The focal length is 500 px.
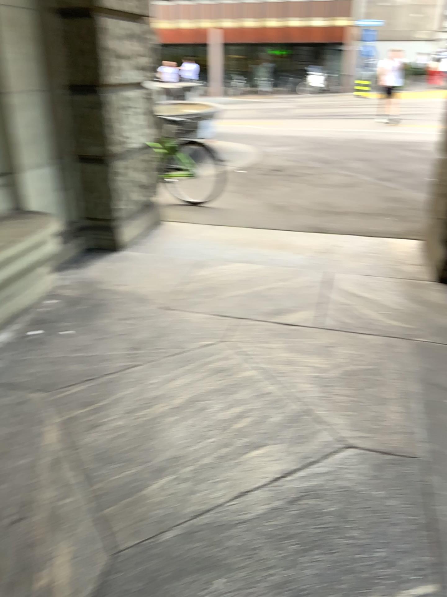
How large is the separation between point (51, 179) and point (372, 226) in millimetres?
2929

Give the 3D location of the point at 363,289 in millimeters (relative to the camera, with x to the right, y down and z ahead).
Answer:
(979, -19, 3469)

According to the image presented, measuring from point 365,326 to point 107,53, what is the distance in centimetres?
269

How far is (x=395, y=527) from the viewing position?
169cm

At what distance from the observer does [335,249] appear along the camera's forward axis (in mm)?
4250

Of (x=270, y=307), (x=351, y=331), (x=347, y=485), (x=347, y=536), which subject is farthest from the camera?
(x=270, y=307)

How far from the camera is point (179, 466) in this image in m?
1.94

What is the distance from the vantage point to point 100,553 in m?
1.60

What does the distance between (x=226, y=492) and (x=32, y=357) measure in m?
1.36

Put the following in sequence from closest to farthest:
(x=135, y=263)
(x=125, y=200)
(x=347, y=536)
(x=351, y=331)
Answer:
(x=347, y=536), (x=351, y=331), (x=135, y=263), (x=125, y=200)

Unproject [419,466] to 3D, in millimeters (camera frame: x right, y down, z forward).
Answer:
(766, 679, 1944)

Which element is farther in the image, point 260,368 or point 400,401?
point 260,368

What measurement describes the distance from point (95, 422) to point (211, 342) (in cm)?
85

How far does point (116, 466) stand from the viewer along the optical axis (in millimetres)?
1938

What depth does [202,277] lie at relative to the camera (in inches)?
144

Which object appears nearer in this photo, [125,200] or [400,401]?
[400,401]

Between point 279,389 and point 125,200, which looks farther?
point 125,200

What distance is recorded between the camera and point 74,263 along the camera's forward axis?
388cm

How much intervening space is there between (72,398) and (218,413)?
2.26 feet

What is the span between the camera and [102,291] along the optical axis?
11.2 feet

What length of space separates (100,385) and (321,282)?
182 cm

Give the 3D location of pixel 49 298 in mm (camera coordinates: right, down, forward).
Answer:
(-1144, 43, 3283)

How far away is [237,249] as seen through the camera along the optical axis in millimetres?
4254
